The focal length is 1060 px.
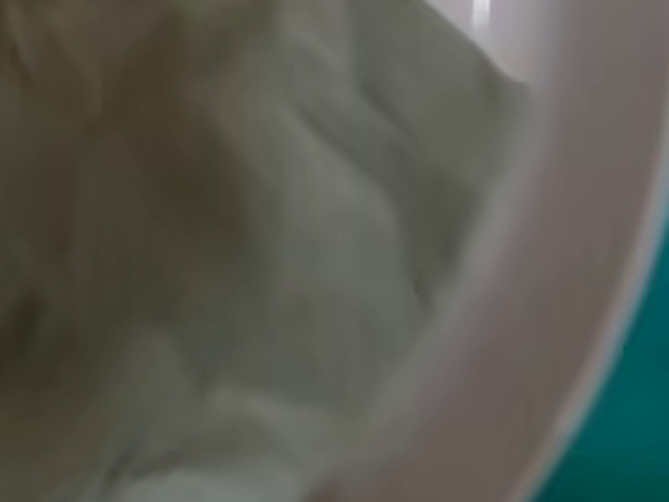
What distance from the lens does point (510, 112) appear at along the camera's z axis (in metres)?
0.12

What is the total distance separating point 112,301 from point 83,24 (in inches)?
1.22

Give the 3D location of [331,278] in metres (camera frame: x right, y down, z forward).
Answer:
(-0.001, 0.003, 0.121)

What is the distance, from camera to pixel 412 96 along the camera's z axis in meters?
0.12

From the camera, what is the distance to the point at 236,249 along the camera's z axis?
0.12 metres

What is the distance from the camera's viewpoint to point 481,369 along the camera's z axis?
0.13m

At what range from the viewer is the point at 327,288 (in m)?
0.12

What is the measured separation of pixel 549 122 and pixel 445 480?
0.143ft

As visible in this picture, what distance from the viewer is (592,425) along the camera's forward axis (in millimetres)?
146

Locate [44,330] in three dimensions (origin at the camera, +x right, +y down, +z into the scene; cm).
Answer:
(-3.3, 0.9, 11.7)

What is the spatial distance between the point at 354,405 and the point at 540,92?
42 mm

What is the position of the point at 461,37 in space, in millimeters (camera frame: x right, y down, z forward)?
(14, -24, 120)

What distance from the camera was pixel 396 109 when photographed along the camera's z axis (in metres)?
0.12

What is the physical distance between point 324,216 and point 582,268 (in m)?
0.03

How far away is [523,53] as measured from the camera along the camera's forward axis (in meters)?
0.12

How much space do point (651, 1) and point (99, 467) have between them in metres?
0.08

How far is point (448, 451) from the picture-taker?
0.13 metres
